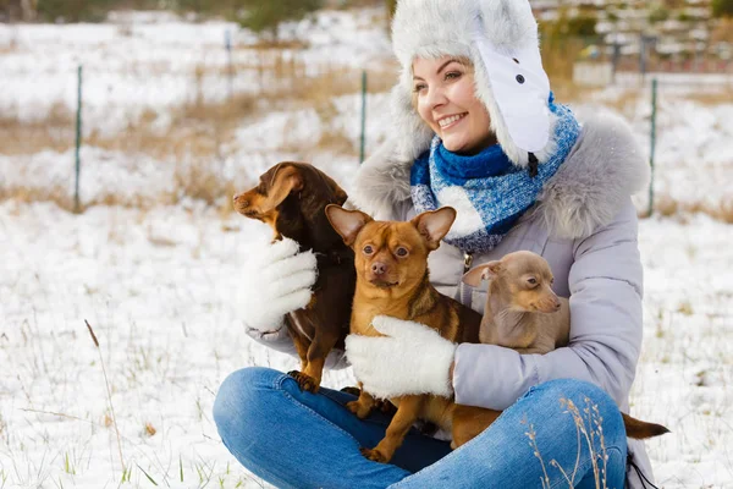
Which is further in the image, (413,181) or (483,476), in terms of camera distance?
(413,181)

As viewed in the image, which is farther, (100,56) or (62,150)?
(100,56)

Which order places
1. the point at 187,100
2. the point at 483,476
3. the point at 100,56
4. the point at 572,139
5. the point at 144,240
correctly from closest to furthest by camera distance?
the point at 483,476 < the point at 572,139 < the point at 144,240 < the point at 187,100 < the point at 100,56

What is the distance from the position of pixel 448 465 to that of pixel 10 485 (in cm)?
187

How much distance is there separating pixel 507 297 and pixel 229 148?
1171 cm

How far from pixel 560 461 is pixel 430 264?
1.10 meters

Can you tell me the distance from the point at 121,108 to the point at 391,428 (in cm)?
1531

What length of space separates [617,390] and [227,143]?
12.4m

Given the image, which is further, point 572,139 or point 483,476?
point 572,139

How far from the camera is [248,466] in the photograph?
323 cm

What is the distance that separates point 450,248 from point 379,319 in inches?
24.7

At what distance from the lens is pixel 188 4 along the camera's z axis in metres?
32.5

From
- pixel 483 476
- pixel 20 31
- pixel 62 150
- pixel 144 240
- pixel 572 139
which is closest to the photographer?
pixel 483 476

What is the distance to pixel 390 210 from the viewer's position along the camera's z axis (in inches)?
147

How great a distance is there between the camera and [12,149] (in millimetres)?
13539

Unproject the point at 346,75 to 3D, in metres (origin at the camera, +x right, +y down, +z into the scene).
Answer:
(-0.41, -3.47, 18.14)

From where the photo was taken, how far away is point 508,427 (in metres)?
2.76

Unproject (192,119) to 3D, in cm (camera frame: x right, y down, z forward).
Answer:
(-323, -232, 1638)

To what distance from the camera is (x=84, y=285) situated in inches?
285

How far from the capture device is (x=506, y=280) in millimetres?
3031

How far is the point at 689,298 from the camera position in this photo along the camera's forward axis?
7.26 metres

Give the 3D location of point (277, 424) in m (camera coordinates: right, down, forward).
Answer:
(-0.31, 0.63, 3.07)

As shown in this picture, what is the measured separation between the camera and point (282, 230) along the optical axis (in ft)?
10.9
